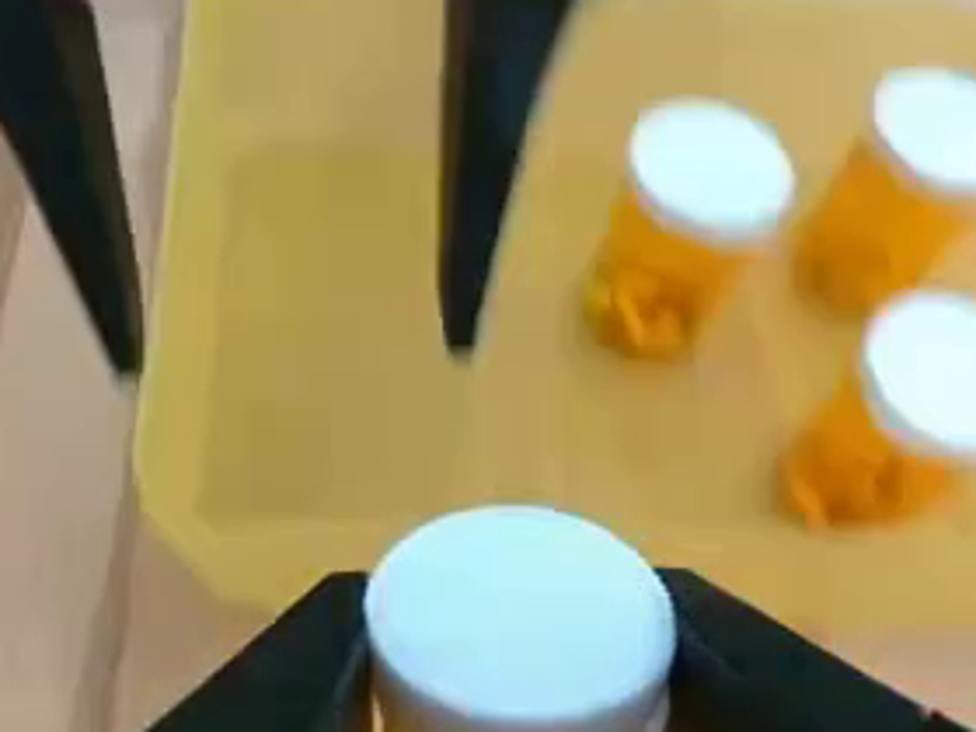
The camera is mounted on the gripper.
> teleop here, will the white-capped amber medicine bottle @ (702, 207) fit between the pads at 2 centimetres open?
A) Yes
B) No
B
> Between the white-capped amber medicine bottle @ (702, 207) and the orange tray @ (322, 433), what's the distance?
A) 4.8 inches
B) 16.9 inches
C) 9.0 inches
A
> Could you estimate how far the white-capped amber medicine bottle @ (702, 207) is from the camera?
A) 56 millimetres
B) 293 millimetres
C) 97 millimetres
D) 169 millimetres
B
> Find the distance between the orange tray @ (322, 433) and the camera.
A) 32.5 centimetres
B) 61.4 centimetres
A
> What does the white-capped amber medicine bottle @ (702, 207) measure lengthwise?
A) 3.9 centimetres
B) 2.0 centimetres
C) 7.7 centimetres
C
